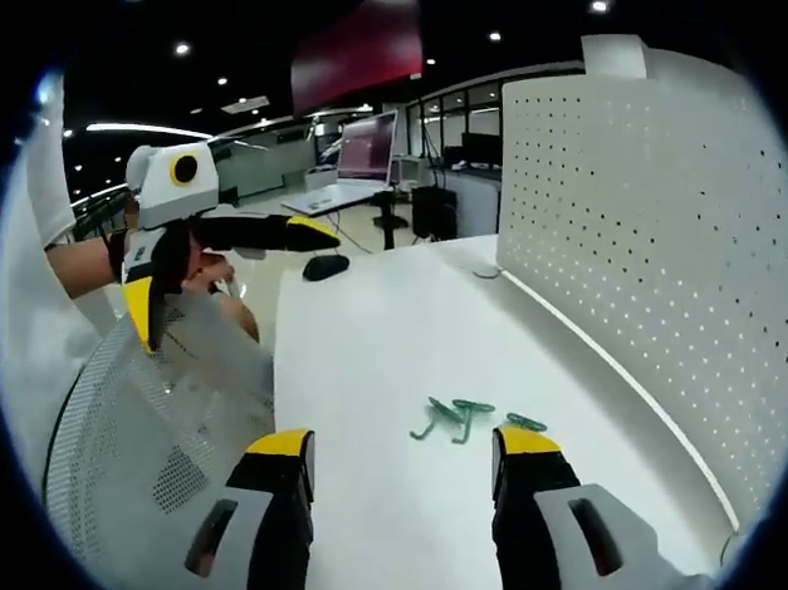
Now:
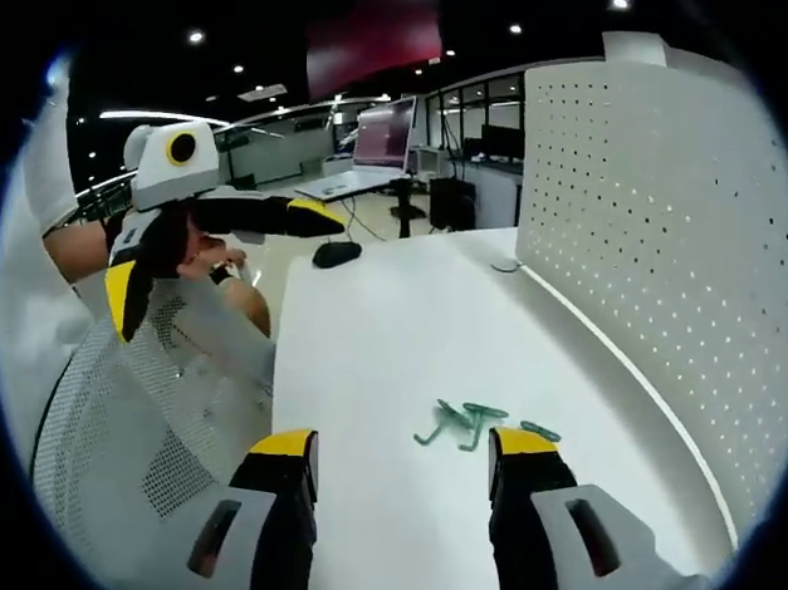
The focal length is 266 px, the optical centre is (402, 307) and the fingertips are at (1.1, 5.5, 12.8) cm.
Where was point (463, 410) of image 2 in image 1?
[454, 406]
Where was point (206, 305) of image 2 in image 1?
[207, 319]
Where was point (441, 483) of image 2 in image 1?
[437, 475]
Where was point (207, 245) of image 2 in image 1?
[210, 261]
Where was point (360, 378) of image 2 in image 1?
[353, 383]
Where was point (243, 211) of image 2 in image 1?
[244, 229]
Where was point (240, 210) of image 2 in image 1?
[242, 228]
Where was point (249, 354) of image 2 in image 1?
[247, 366]
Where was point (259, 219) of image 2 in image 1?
[260, 236]
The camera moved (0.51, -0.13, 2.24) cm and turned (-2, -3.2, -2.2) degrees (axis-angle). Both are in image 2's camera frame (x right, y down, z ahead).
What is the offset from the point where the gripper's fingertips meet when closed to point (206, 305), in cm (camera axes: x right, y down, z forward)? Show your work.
Same point in image 1: (207, 319)
Lens distortion: large, but it has little effect on this depth
With the camera's turn undone = (207, 319) rotated by (2, 3.2, 2.2) degrees = (229, 303)
Shift in x = 229 − 206 = 23 px
Pixels from centre = 229 − 402 = -173 px
Depth = (focal length × move right − pixels from centre × move ahead) / shift = (266 × 0.51 − (-173) × 2.24) / 23 = (135.66 − (-387.52)) / 23 = 523.18 / 23 = 22.7 cm
Right of the camera ≈ -20.9 cm
Down from the camera ≈ -0.2 cm
Offset = (right, down, depth) − fingertips = (-20.9, -0.2, 22.7) − (1.1, 5.5, 12.8) = (-22.0, -5.7, 9.9) cm
Between the fingers? no
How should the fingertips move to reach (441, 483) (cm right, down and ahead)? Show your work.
Same point in image 1: (437, 475)
Lens distortion: too large to triangulate
Depth ≈ 18.0 cm
Right of the camera ≈ 3.2 cm
Down from the camera ≈ 14.3 cm
Offset = (right, down, depth) − fingertips = (3.2, 14.3, 18.0) − (1.1, 5.5, 12.8) = (2.1, 8.8, 5.2) cm
Between the fingers? no
